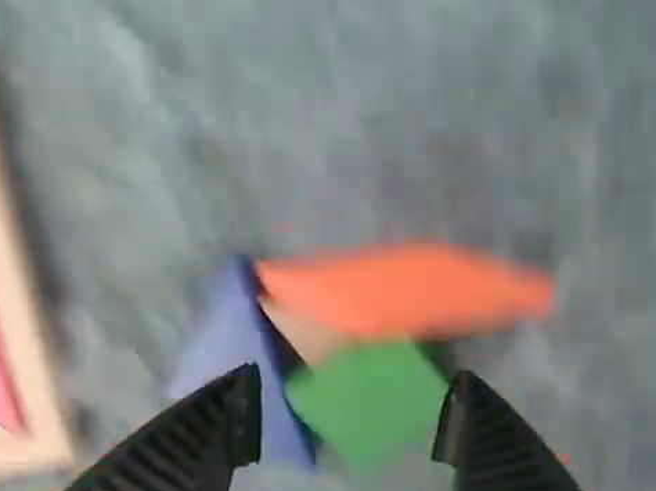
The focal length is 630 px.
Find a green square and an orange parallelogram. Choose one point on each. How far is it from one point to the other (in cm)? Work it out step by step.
Green square: at (366, 401), depth: about 16.6 cm
Orange parallelogram: at (404, 288), depth: about 15.9 cm
Difference across the image: about 3.1 cm
Depth difference = 16.6 - 15.9 = 0.7 cm
Distance = sqrt(difference across the image^2 + depth difference^2) = sqrt(3.1^2 + 0.7^2) = 3.2 cm
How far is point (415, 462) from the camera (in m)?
0.184
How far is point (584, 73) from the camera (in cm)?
15.7
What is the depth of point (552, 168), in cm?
16.3
